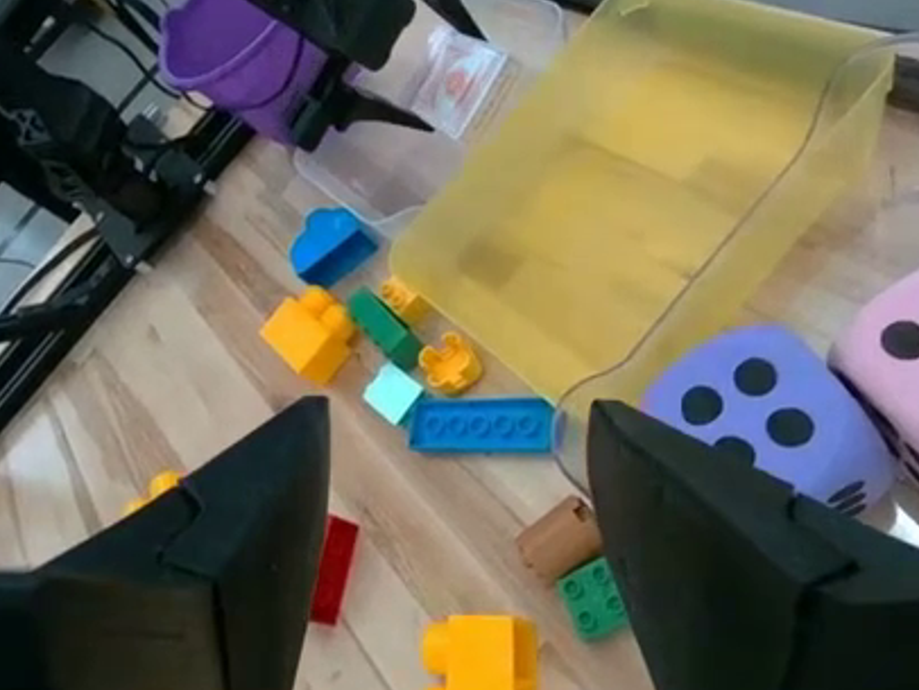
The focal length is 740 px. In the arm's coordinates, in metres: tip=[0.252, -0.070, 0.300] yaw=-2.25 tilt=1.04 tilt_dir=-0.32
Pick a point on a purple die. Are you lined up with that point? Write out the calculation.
Purple die: at (750, 392)
Where the gripper would land if it went straight down: (775, 669)
Offset right in the image ~ 0.027 m (measured parallel to the ground, though from here the point appears left of the landing spot)
Offset up in the image ~ 0.097 m
Image right, in the arm's axes = (cos(yaw), sin(yaw)) = (cos(-2.25), sin(-2.25)) = (-0.628, -0.778)
Image up, in the arm's axes = (-sin(yaw), cos(yaw)) = (0.778, -0.628)
Move = offset right * image right + offset up * image up = 0.027 * (-0.628, -0.778) + 0.097 * (0.778, -0.628) = (0.059, -0.082) m
Target = tip + move = (0.252, -0.070) + (0.059, -0.082) = (0.311, -0.152) m
Length of the move = sqrt(0.059**2 + (-0.082)**2) = 0.101 m
Lined up (within 0.02 m)? 0.101 >= 0.02, so no
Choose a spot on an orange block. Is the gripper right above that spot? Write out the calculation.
Orange block: at (478, 648)
Where the gripper would land if it went straight down: (775, 669)
Offset right in the image ~ -0.133 m
Offset up in the image ~ 0.015 m
Image right, in the arm's axes = (cos(yaw), sin(yaw)) = (cos(-2.25), sin(-2.25)) = (-0.628, -0.778)
Image up, in the arm's axes = (-sin(yaw), cos(yaw)) = (0.778, -0.628)
Move = offset right * image right + offset up * image up = -0.133 * (-0.628, -0.778) + 0.015 * (0.778, -0.628) = (0.095, 0.094) m
Target = tip + move = (0.252, -0.070) + (0.095, 0.094) = (0.347, 0.024) m
Length of the move = sqrt(0.095**2 + 0.094**2) = 0.134 m
Lined up (within 0.02 m)? 0.134 >= 0.02, so no
